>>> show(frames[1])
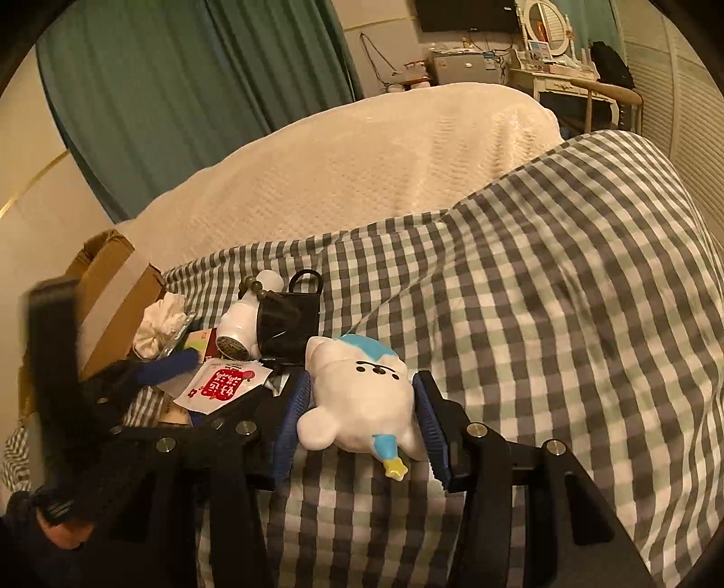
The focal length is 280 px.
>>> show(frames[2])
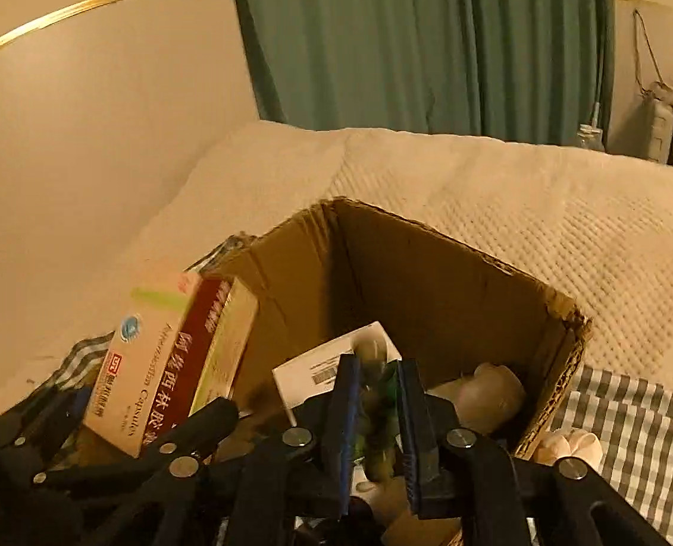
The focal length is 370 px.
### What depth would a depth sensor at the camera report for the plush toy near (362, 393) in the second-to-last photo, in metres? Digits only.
0.097

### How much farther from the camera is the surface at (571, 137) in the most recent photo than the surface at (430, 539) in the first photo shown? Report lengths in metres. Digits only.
1.584

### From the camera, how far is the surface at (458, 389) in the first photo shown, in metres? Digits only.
0.131

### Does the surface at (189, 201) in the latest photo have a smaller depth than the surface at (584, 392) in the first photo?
no

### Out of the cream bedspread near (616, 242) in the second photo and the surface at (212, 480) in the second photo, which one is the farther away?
cream bedspread near (616, 242) in the second photo

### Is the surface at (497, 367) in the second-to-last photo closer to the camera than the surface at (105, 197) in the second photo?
yes

